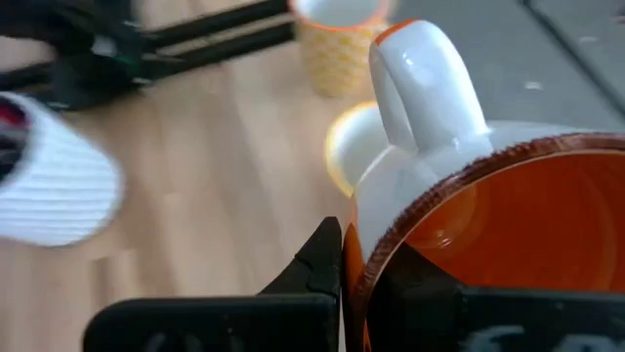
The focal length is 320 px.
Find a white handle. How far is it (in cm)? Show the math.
Location: (431, 110)
Endpoints: (400, 24), (442, 145)
Size in the image = √((442 − 400)² + (145 − 24)²) = 128 px
Physical size ≈ 3.2 cm
Depth = focal length × physical size / size in the image = 320 × 3.2 / 128 = 8.0 cm
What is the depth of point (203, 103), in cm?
42.7
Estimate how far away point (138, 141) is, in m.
0.41
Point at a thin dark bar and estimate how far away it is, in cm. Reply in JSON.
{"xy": [270, 37], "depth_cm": 41.7}
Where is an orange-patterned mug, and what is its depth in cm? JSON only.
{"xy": [493, 194], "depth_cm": 12.5}
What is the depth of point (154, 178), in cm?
38.9
